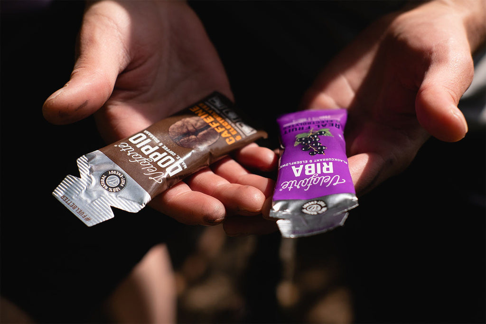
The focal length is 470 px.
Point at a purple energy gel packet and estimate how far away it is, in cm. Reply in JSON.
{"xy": [312, 173], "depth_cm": 26.4}
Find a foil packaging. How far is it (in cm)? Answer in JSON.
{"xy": [154, 159], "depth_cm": 27.6}
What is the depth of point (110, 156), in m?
0.27
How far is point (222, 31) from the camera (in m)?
0.39
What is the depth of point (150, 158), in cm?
27.6
